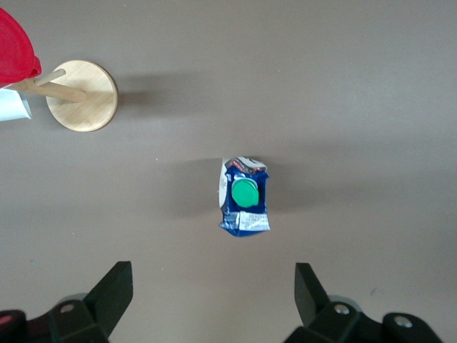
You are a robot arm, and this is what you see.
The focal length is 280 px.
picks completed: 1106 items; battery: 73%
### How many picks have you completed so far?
I have completed 1106 picks so far.

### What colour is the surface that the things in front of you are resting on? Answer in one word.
Grey

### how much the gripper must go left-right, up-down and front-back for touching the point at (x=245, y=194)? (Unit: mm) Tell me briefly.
Travel 27 millimeters right, 25 millimeters up and 163 millimeters forward.

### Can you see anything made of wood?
Yes, there is a wooden stand with a round base.

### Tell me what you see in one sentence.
I see a small blue and white packet with a green circle on it lying on a plain grey surface, with a wooden stand, something red and something pale blue at the upper left, and my black gripper fingers at the bottom.

